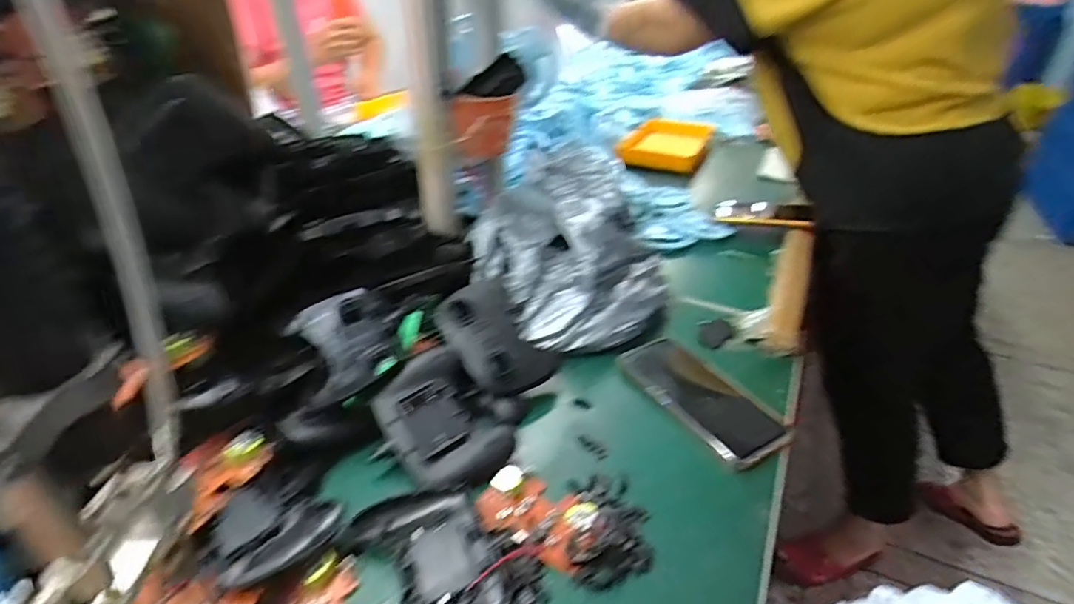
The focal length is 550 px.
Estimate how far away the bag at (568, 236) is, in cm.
61.0
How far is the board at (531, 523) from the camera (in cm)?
41.1
